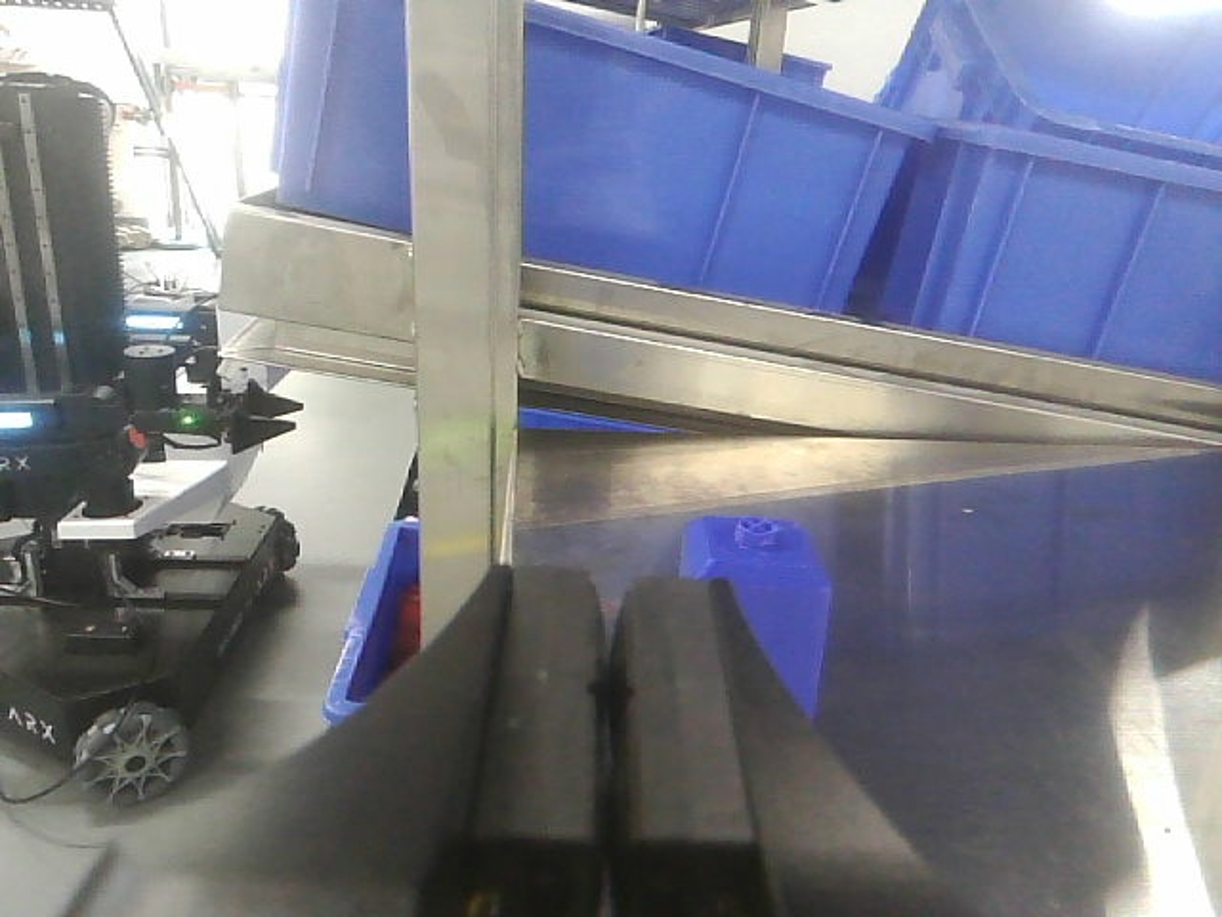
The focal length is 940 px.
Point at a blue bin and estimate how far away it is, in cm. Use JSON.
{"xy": [1051, 243], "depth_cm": 67.2}
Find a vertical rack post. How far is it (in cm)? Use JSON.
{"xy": [464, 42], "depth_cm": 52.8}
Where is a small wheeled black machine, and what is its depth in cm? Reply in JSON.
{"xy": [134, 568], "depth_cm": 145.1}
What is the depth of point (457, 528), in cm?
61.8
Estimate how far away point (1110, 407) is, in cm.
68.3
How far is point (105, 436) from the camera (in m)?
1.140
